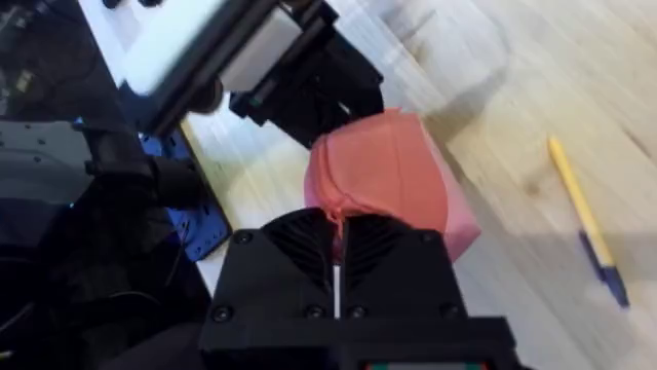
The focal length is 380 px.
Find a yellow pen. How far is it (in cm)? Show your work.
Location: (585, 222)
Opposite edges: (548, 140), (622, 306)
Apparent span = √((622 - 548)² + (306 - 140)²) = 182 px
True span ≈ 14.3 cm
Depth = focal length · true span / apparent span = 380 · 14.3 / 182 = 29.9 cm
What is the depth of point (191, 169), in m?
0.485
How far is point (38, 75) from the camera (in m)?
2.087
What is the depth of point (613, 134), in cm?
31.1
